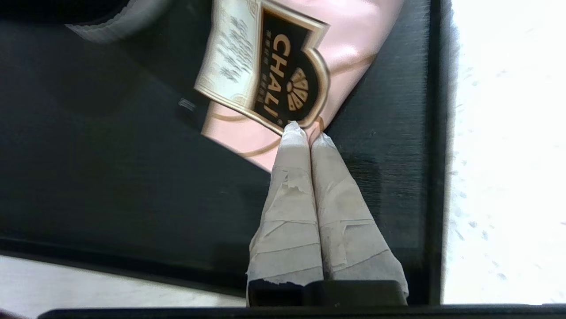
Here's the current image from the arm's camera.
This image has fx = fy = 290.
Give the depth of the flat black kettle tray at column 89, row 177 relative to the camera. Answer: 7.2 inches
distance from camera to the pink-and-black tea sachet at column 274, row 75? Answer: 5.1 inches
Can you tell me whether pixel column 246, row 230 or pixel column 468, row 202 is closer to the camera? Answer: pixel column 468, row 202
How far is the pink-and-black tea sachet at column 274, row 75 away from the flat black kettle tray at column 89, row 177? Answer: 5.6 inches
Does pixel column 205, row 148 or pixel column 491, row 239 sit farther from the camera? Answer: pixel column 205, row 148
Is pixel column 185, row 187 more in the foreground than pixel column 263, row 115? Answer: no
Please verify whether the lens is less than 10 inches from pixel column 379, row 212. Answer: yes
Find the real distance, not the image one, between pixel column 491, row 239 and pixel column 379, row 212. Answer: 1.9 inches
